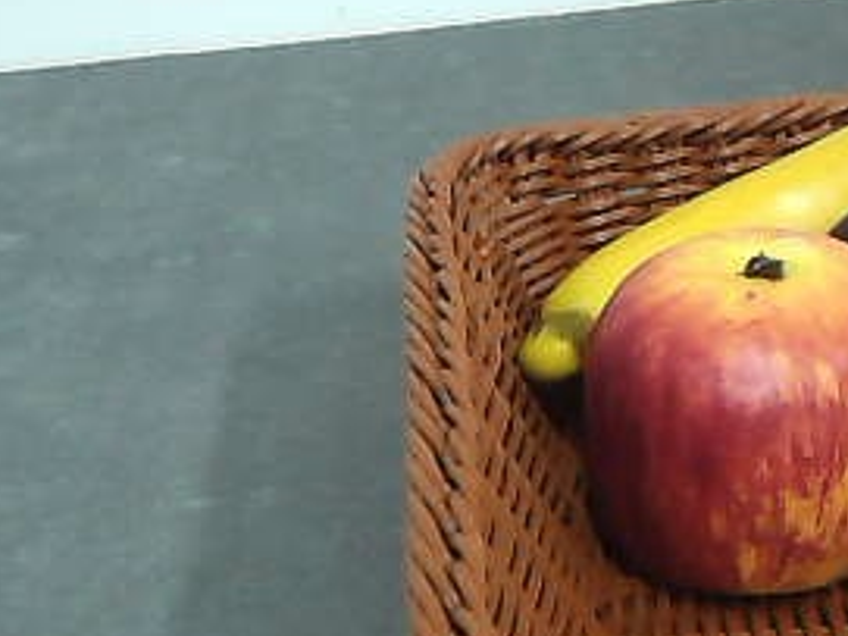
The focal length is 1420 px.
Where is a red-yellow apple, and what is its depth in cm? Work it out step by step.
Location: (755, 361)
Endpoints: (757, 233), (757, 593)
Size in pixels = 593 - 233 = 360 px
Physical size ≈ 7.3 cm
Depth = focal length * physical size / size in pixels = 1420 * 7.3 / 360 = 28.8 cm
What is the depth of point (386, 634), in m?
0.317
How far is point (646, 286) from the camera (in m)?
0.286
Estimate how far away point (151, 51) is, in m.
0.691
